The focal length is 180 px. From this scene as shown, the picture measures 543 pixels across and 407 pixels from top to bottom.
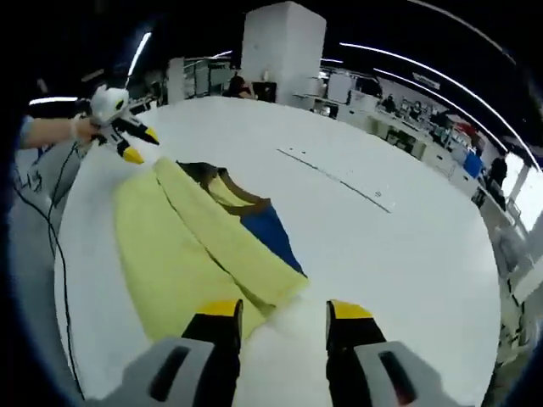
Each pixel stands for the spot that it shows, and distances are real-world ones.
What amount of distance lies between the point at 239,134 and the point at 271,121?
20.6cm

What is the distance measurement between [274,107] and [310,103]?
209.1 cm

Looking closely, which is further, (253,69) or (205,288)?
(253,69)

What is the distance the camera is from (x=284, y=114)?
76.2cm

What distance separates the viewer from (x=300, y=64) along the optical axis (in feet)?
6.563

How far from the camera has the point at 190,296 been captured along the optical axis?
147 millimetres

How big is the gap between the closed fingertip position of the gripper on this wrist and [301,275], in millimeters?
49

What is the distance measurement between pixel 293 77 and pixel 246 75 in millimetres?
799

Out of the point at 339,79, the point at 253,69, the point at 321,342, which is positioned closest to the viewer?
the point at 321,342

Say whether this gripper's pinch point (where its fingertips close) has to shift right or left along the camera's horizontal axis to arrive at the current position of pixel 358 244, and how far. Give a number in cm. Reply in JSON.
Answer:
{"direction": "right", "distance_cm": 9.4}

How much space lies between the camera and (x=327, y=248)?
21.9cm

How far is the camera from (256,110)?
791 millimetres

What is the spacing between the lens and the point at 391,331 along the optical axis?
0.140m

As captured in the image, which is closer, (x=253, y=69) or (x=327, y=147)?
(x=327, y=147)

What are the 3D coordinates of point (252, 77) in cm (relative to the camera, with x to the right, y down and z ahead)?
(-46.0, -222.9, 217.4)

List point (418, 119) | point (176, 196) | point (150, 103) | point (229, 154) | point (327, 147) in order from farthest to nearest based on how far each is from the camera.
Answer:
1. point (418, 119)
2. point (150, 103)
3. point (327, 147)
4. point (229, 154)
5. point (176, 196)

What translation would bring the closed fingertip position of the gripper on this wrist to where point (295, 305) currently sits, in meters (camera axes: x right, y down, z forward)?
(0.003, 0.031, 0.033)

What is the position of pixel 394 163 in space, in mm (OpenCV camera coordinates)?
(389, -188, 505)

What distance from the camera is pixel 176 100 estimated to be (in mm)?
3832

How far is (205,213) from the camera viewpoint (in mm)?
229

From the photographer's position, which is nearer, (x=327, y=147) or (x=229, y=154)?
(x=229, y=154)

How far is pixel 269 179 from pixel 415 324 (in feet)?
1.057

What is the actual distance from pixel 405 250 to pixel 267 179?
0.263 m

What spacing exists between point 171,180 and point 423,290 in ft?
1.455

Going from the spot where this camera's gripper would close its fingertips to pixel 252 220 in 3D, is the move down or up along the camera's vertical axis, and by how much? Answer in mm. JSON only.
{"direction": "up", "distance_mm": 53}

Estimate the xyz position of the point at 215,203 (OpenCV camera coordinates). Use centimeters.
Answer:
(-9.5, -2.0, 24.4)

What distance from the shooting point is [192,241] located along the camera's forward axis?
195 millimetres
